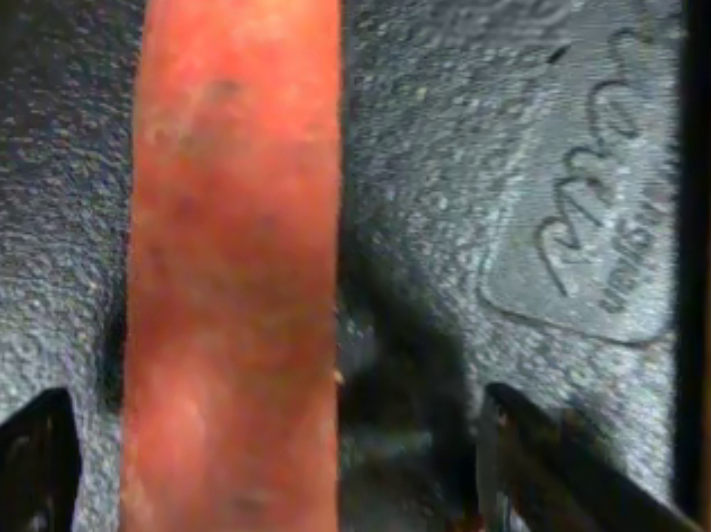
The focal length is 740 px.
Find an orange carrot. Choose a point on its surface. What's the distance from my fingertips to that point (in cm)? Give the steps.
Where the fingertips would meet: pixel (276, 425), depth ≈ 9.5 cm
Orange carrot: pixel (229, 409), depth ≈ 7.8 cm
Ahead = object depth - fingertip depth = 7.8 - 9.5 = -1.7 cm
Right of the fingertips ≈ -0.5 cm
Down from the fingertips ≈ -0.8 cm
Straight-line distance = √(ahead² + right² + down²) = √((-1.7)² + (-0.5)² + (-0.8)²) = 1.9 cm
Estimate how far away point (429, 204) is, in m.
0.095
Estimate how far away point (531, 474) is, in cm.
7.5
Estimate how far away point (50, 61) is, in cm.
9.2
